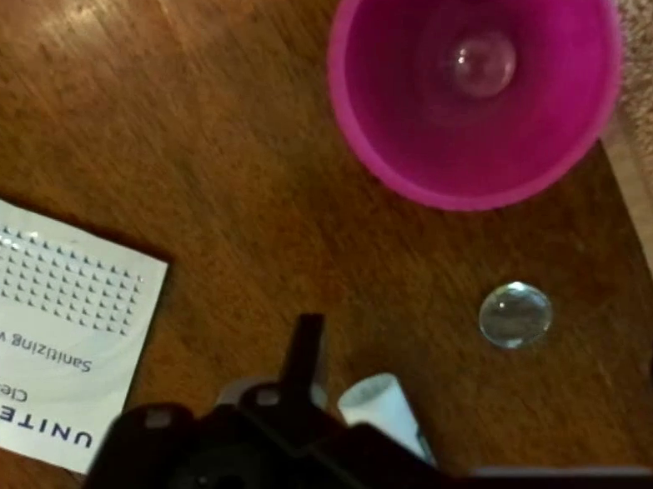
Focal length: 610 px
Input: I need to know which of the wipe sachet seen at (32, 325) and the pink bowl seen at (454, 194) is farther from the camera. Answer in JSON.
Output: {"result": "wipe sachet"}
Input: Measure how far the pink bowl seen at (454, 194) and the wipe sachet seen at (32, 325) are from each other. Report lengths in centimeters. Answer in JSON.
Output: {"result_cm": 13.1}
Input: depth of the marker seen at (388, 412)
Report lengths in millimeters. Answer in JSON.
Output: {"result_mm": 174}
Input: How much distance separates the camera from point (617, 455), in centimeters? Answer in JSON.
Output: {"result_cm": 18.8}
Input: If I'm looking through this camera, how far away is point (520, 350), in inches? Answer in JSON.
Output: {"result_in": 7.0}
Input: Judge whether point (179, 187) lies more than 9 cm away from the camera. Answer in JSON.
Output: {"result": true}
